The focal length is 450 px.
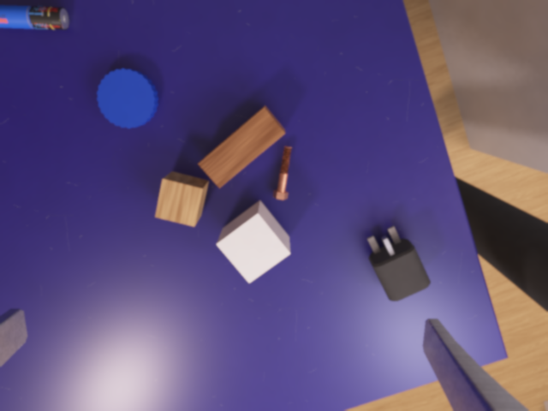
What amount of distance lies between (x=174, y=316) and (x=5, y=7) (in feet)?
1.072

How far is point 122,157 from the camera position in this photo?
43.4cm

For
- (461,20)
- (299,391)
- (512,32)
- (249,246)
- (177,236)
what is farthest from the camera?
(461,20)

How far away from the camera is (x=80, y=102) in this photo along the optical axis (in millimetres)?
421

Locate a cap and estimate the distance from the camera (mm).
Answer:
(128, 98), 407 mm

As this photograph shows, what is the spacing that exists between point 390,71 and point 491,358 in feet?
1.065

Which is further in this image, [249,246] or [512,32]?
[512,32]

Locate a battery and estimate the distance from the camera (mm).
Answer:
(33,17), 385 mm

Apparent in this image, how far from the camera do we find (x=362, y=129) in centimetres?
42.5

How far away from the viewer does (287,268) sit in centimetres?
46.2

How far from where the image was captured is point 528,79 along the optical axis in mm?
875

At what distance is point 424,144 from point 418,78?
61mm

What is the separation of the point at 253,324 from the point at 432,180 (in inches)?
9.27

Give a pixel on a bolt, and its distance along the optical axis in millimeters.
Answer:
[283,175], 427 millimeters

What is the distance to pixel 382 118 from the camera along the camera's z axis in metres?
0.423

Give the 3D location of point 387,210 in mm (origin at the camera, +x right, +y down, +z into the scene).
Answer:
(112, 5, 445)

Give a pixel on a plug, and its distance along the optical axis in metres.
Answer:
(398, 267), 0.422 metres

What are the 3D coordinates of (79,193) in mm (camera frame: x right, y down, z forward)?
(-192, -11, 443)

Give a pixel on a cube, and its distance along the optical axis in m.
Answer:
(181, 199), 0.406 m

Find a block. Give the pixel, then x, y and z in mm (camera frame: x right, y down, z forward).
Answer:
[242,146], at (-28, -52, 396)

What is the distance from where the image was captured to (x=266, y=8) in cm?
39.9

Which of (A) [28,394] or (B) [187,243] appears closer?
(B) [187,243]

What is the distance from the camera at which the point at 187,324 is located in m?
0.479
